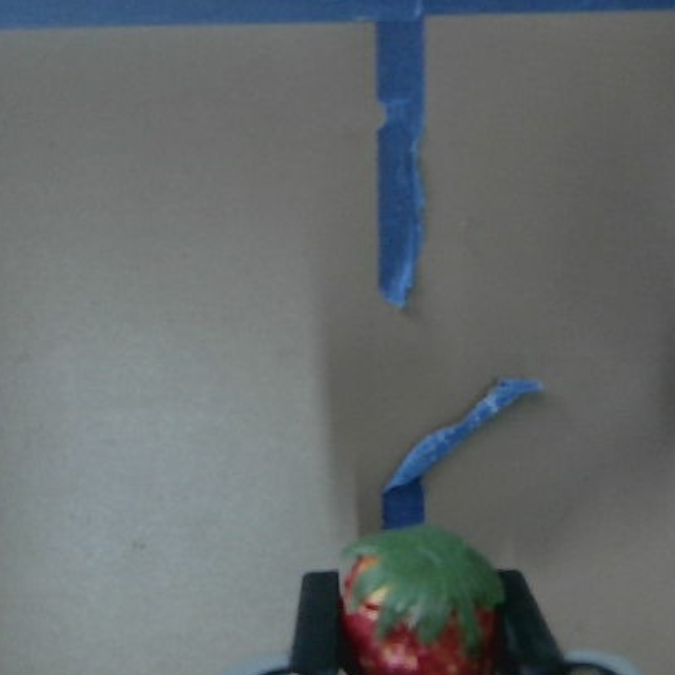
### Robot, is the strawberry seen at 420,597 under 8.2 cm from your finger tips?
yes

